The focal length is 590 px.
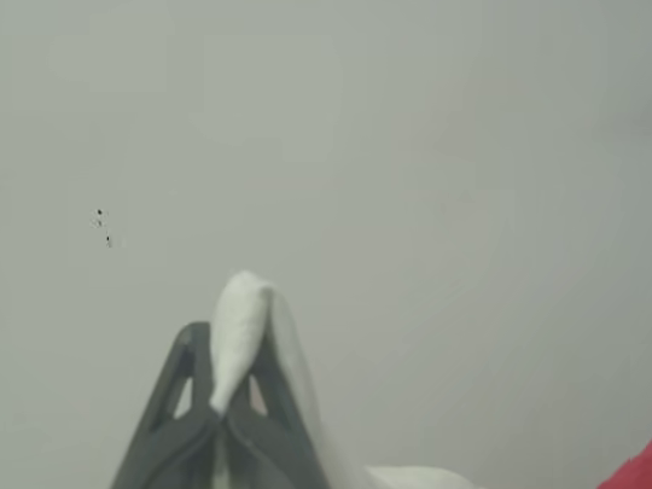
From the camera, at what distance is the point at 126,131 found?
0.519m

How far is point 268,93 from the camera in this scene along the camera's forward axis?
1.847 ft

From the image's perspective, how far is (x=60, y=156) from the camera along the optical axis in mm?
500

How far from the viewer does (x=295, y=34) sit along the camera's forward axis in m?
0.576

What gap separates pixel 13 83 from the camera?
49.4 cm

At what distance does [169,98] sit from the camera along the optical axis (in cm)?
53.4

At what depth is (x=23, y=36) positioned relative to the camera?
0.501 m
